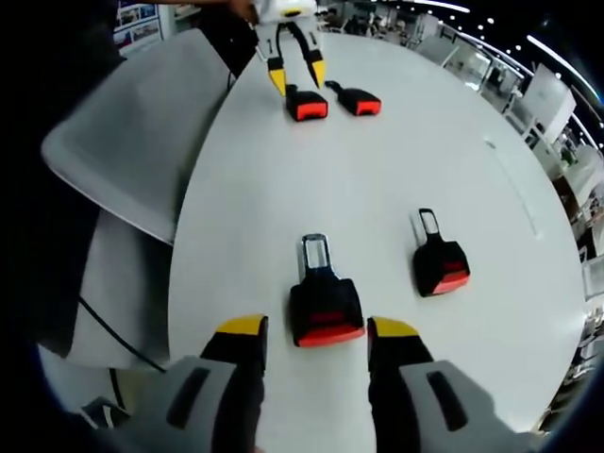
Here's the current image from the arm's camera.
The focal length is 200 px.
Q: distance between the spot at [385, 221] and the spot at [294, 245]? Use centimeters. Answer in JSON.
Answer:
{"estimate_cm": 9.0}
How far back from the lens is the spot at [294, 245]? Use centimeters. Answer in JSON.
Answer:
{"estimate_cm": 16.9}
Find the distance between the spot at [187, 107] and the camera. Use centimeters. Answer in JSON.
Answer:
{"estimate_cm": 23.1}
Please determine how far apart the spot at [343, 392] and the spot at [204, 343] are. Use centimeters. Answer in JSON.
Answer:
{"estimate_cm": 11.6}
Distance of the spot at [343, 392] from the lens? Use centimeters. Answer in JSON.
Answer:
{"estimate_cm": 11.5}
Give me the depth of the spot at [335, 240]. Use centimeters. Answer in JSON.
Answer:
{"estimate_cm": 17.3}
